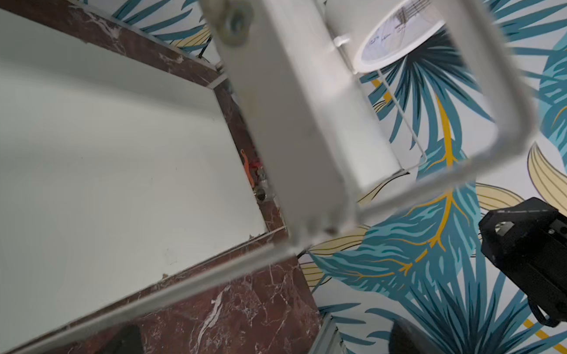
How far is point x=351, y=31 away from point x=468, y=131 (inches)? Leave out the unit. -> 23.7
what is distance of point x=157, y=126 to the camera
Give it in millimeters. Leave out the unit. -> 274
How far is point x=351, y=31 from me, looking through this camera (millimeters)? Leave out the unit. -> 189
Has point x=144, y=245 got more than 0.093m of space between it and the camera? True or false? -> True.
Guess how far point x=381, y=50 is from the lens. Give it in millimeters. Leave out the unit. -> 236
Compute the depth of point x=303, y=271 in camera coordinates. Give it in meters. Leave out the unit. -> 0.853
